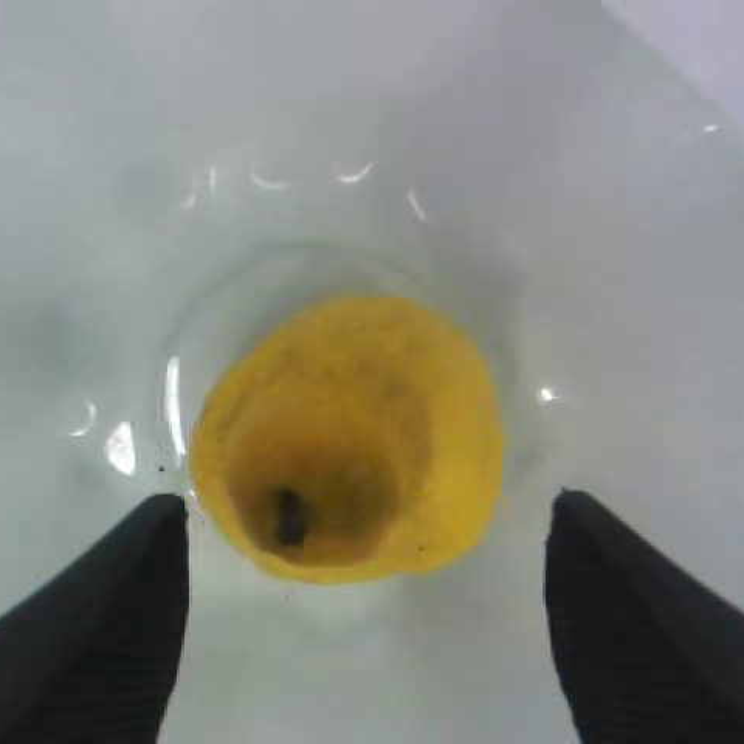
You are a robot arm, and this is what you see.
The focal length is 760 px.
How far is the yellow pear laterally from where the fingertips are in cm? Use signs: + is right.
-0.9
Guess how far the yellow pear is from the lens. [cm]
13.2
